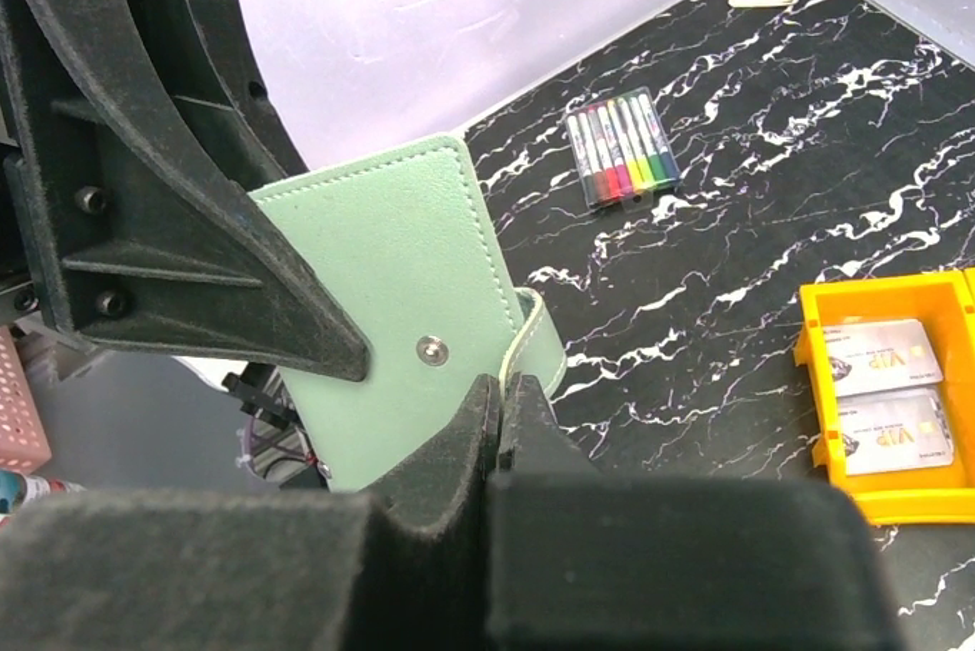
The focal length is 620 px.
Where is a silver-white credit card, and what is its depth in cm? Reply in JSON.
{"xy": [879, 351], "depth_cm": 51.4}
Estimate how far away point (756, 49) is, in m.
0.726
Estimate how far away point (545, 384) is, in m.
0.170
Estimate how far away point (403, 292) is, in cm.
16.1
